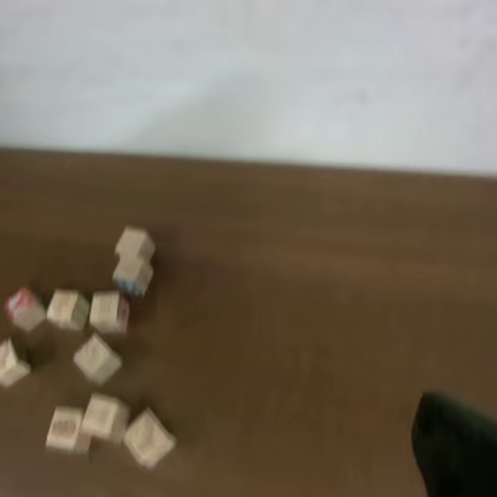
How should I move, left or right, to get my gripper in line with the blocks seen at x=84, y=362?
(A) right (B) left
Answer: B
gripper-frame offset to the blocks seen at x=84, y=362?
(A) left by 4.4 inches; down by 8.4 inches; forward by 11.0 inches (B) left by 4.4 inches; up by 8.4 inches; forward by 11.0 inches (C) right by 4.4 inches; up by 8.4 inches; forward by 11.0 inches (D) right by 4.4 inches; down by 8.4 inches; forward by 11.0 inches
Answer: A
